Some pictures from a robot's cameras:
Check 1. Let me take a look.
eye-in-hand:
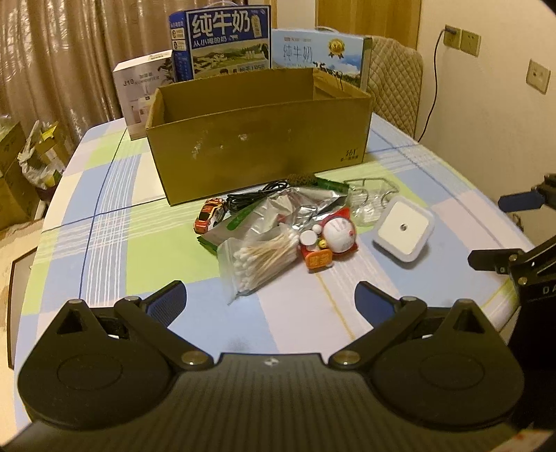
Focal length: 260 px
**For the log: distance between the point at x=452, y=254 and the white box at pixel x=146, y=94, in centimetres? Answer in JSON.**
{"estimate_cm": 64.0}

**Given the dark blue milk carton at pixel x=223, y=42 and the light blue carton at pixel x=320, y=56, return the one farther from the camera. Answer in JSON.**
{"estimate": "light blue carton"}

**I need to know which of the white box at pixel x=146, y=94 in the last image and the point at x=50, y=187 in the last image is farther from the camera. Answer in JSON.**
{"estimate": "point at x=50, y=187 in the last image"}

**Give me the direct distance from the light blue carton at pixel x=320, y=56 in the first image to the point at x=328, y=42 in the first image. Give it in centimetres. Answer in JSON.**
{"estimate_cm": 5.0}

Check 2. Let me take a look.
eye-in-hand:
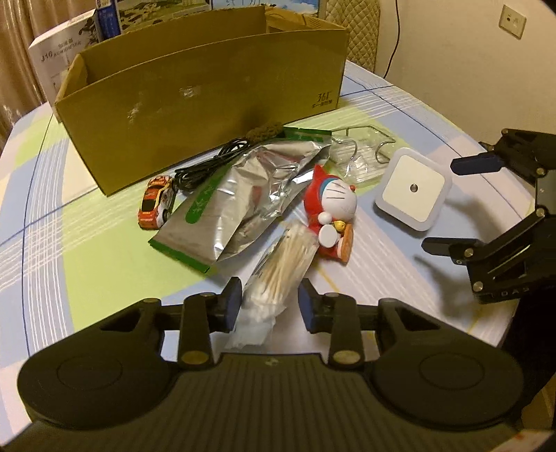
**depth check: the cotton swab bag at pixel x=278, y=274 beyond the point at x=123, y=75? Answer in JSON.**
{"estimate": false}

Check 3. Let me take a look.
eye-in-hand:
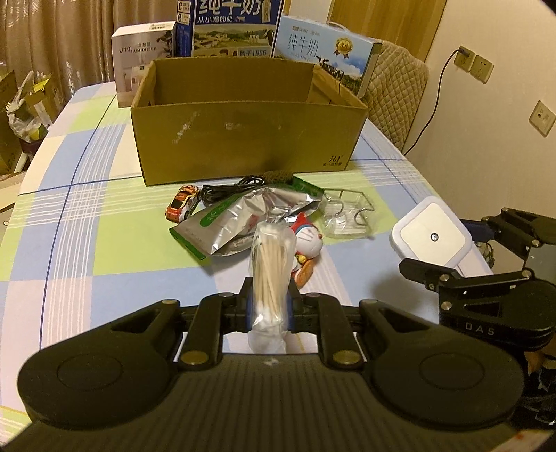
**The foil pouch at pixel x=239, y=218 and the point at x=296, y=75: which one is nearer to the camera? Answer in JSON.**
{"estimate": "foil pouch at pixel x=239, y=218"}

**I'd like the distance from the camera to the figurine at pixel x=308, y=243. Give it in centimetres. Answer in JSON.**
{"estimate_cm": 28.0}

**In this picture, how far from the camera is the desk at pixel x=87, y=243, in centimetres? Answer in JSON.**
{"estimate_cm": 27.3}

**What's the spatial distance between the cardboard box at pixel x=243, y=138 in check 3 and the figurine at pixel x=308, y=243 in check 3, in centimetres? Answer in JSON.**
{"estimate_cm": 16.5}

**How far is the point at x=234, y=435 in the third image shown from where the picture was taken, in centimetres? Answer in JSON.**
{"estimate_cm": 3.6}

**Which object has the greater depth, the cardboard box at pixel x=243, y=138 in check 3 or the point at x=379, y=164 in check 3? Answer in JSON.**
{"estimate": "point at x=379, y=164 in check 3"}

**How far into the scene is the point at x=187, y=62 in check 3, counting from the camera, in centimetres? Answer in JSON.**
{"estimate_cm": 40.1}

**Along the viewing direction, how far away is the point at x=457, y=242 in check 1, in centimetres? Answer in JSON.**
{"estimate_cm": 30.2}

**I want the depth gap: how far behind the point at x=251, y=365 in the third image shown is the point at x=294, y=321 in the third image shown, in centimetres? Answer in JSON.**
{"estimate_cm": 3.9}

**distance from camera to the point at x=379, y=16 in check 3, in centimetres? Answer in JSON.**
{"estimate_cm": 62.7}

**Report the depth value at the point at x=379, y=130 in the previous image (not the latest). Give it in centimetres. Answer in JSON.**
{"estimate_cm": 33.1}

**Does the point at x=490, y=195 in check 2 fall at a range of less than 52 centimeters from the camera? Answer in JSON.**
{"estimate": true}

